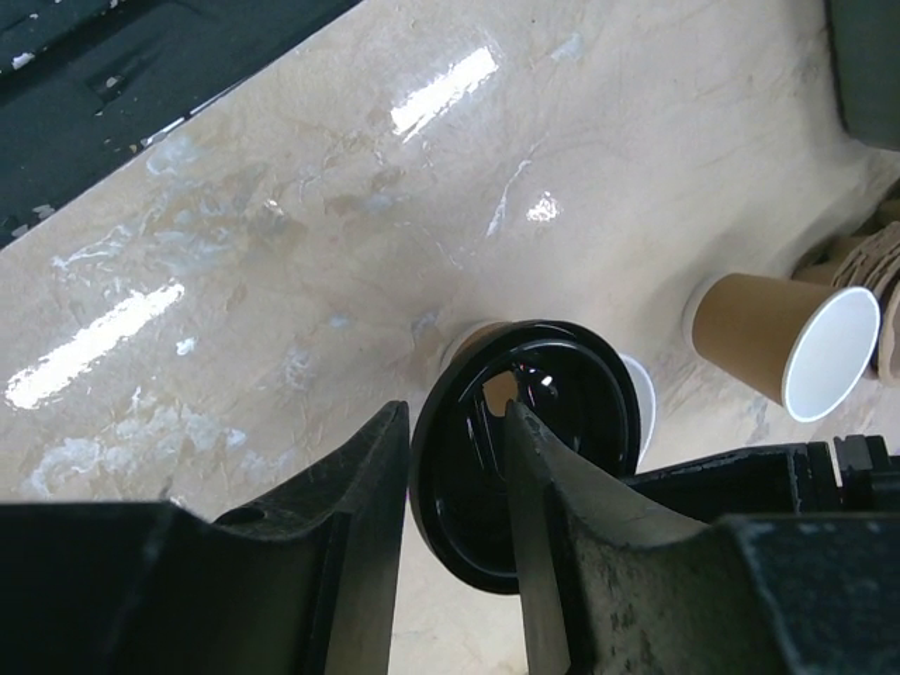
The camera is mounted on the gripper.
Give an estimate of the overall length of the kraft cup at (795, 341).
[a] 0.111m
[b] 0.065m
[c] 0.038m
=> [a] 0.111m
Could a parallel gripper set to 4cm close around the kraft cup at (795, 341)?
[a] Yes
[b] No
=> [b] No
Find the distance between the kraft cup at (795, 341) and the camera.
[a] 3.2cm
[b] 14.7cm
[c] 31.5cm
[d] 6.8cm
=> [c] 31.5cm
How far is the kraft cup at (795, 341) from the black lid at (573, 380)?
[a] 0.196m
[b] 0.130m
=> [a] 0.196m
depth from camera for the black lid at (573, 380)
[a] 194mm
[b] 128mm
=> [a] 194mm
